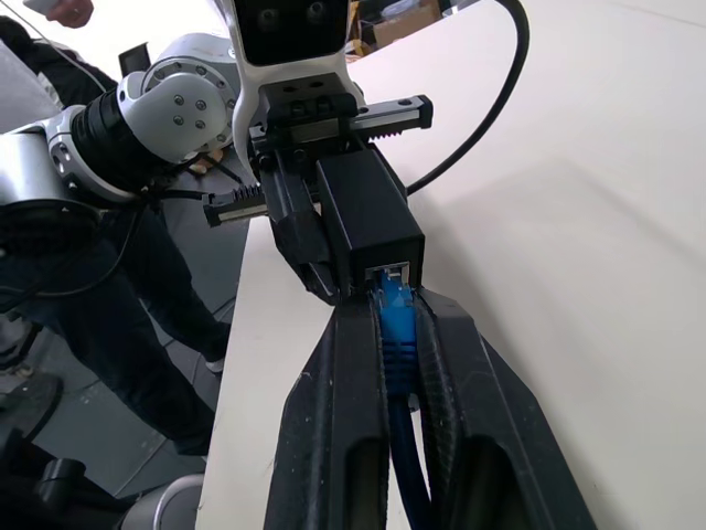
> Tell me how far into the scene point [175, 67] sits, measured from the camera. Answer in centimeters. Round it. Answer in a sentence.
Point [175, 67] sits 23 cm from the camera.
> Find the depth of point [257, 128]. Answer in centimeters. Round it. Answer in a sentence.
Point [257, 128] lies at roughly 16 cm from the camera.
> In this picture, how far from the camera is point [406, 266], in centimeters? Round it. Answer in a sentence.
The distance from the camera to point [406, 266] is 11 cm.
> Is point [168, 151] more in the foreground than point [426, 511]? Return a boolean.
False
